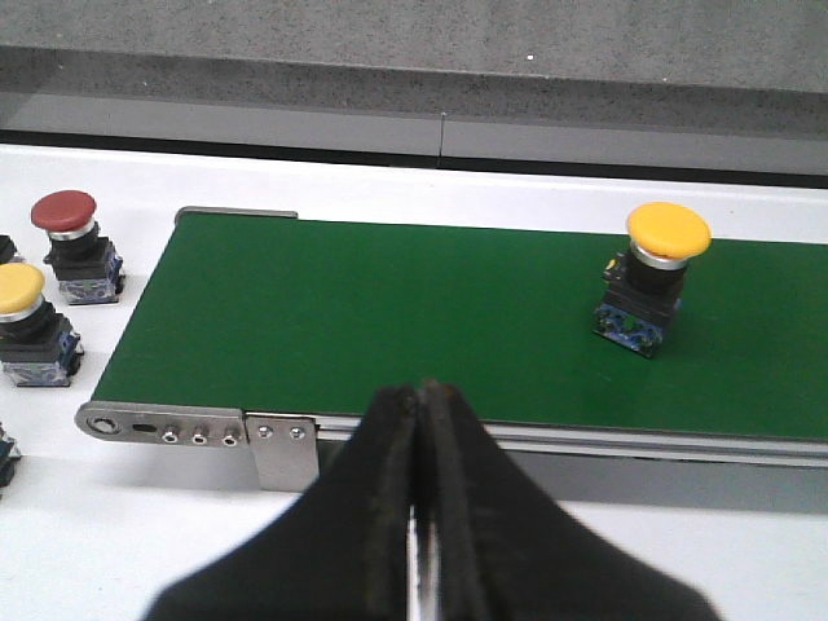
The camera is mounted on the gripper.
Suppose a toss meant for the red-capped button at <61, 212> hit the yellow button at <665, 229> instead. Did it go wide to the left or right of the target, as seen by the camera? right
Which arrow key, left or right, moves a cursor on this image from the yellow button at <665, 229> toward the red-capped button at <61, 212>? left
